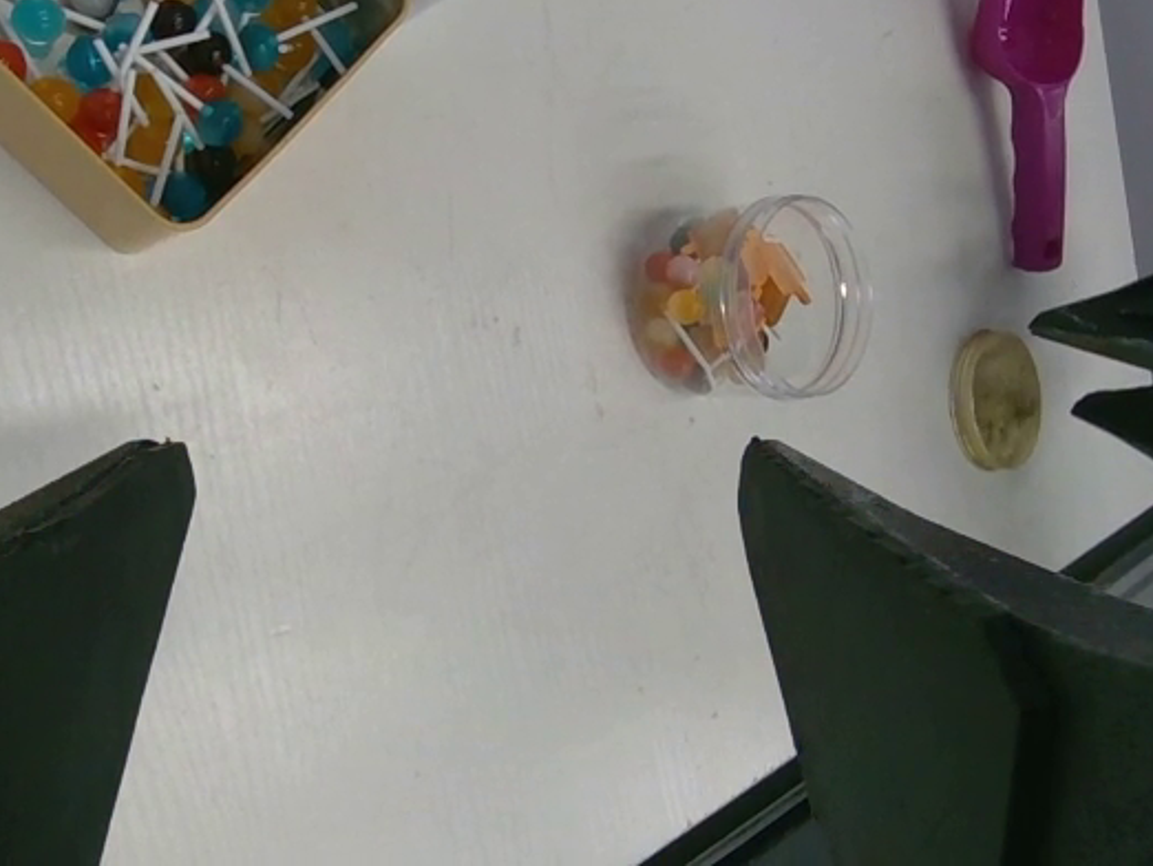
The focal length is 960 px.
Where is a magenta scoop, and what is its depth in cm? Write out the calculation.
Pixel: (1030, 16)
Opposite edges: (982, 66), (1072, 75)
Span in the image = sqrt((1072 - 982)**2 + (75 - 66)**2) = 90 px
Physical span ~ 5.0 cm
Distance from the camera = focal length * physical span / span in the image = 960 * 5.0 / 90 = 53.3 cm
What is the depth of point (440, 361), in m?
0.354
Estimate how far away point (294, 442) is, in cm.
32.0
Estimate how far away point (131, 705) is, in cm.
12.8
